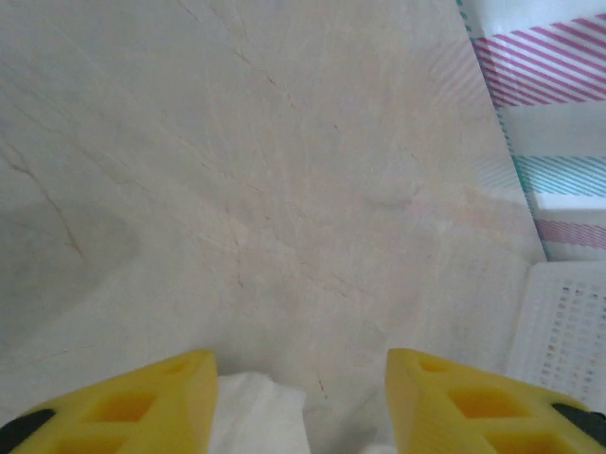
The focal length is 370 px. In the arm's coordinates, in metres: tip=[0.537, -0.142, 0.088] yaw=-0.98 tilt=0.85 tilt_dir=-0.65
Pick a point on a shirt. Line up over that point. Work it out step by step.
Shirt: pixel (257, 416)
Going straight down, the gripper lands at: (177, 304)
Offset right in the picture ≈ 0.035 m
Offset up in the picture ≈ -0.067 m
Picture right, in the arm's axes = (cos(yaw), sin(yaw)) = (cos(-0.98), sin(-0.98)) = (0.557, -0.830)
Picture up, in the arm's axes = (-sin(yaw), cos(yaw)) = (0.830, 0.557)
Move = offset right * picture right + offset up * picture up = 0.035 * (0.557, -0.830) + (-0.067) * (0.830, 0.557) = (-0.036, -0.066) m
Goal = tip + move = (0.537, -0.142) + (-0.036, -0.066) = (0.501, -0.208) m
Distance to move = sqrt((-0.036)^2 + (-0.066)^2) = 0.075 m
Lined up already (within 0.02 m)? 0.075 >= 0.02, so no
